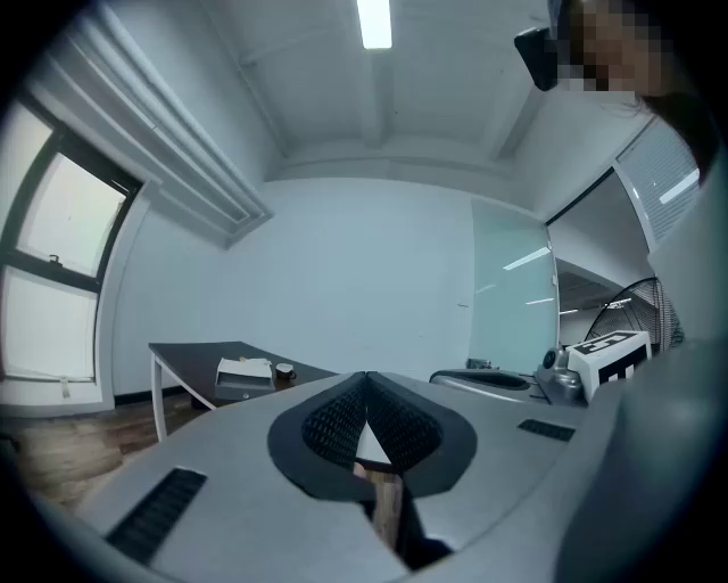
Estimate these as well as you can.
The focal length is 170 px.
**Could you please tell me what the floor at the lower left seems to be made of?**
The floor seems to be made of wood or a wood-look material.

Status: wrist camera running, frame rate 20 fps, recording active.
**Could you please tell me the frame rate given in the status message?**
20 fps

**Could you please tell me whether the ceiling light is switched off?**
No, the ceiling light is switched on.

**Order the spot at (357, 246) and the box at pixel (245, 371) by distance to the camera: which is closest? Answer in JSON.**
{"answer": "box at pixel (245, 371)"}

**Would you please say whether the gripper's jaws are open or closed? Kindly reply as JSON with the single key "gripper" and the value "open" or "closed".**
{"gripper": "open"}

